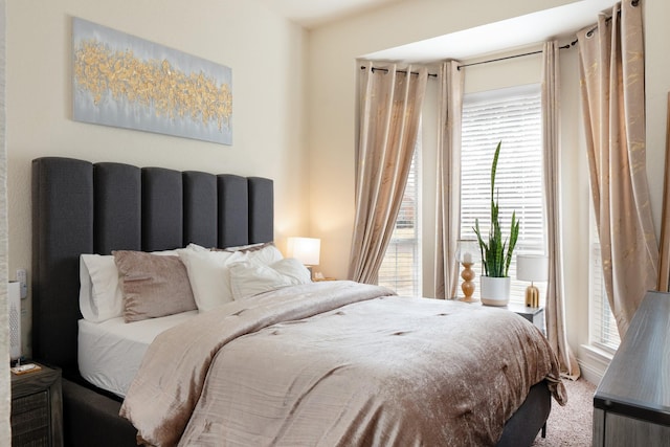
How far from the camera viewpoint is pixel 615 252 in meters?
3.05

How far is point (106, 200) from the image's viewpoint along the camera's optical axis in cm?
263

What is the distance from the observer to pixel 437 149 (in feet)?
13.8

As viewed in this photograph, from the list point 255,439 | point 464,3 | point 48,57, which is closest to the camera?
point 255,439

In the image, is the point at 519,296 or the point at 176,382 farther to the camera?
the point at 519,296

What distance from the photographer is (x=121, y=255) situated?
250cm

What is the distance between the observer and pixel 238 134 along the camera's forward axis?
12.1ft

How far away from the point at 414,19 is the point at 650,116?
1.91 meters

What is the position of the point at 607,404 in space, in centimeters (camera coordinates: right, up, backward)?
(51, -34, -86)

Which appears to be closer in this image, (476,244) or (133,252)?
(133,252)

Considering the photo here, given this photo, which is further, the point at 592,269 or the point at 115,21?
the point at 592,269

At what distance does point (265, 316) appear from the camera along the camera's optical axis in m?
2.05

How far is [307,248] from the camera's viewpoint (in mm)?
3992

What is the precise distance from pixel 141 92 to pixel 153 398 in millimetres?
1965

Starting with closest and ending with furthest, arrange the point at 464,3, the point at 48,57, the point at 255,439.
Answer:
the point at 255,439, the point at 48,57, the point at 464,3

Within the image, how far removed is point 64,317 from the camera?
7.97 ft

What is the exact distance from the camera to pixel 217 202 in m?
3.37

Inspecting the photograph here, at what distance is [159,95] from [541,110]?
9.44 feet

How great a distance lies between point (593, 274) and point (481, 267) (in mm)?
874

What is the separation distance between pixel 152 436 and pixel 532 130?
11.5 ft

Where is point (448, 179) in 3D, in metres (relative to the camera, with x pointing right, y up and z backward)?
(1.00, 0.39, -4.06)

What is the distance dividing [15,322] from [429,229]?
127 inches

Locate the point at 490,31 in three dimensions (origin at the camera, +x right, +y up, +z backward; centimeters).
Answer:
(120, 148, -357)
